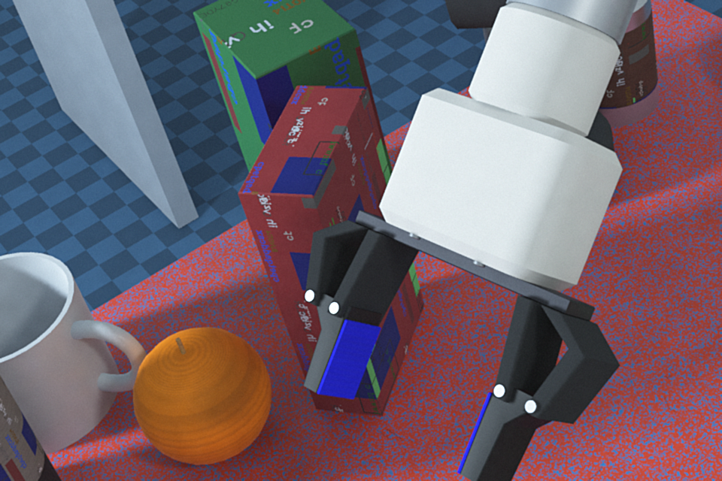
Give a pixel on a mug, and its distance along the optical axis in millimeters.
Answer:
(62, 358), 739 millimeters

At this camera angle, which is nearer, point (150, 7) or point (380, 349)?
point (380, 349)

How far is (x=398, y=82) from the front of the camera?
8.096 feet

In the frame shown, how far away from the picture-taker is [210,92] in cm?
257.6

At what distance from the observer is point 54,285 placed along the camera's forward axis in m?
0.791

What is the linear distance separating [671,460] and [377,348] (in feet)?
0.532

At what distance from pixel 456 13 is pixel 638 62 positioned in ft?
0.519

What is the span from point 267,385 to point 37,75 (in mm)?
2171

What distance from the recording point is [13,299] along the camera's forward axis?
0.803 metres

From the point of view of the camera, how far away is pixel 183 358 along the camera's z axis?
0.701 metres

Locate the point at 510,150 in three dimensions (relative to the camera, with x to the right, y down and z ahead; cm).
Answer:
(5.7, -3.4, 51.5)

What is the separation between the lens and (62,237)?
2.342 metres

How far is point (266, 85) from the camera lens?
2.396 ft

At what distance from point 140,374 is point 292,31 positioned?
0.206 m

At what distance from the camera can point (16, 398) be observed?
73.6 cm

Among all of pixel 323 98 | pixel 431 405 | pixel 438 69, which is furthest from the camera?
pixel 438 69

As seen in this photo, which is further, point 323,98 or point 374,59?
point 374,59

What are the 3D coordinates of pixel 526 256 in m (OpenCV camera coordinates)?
(0.062, 0.006, 0.506)
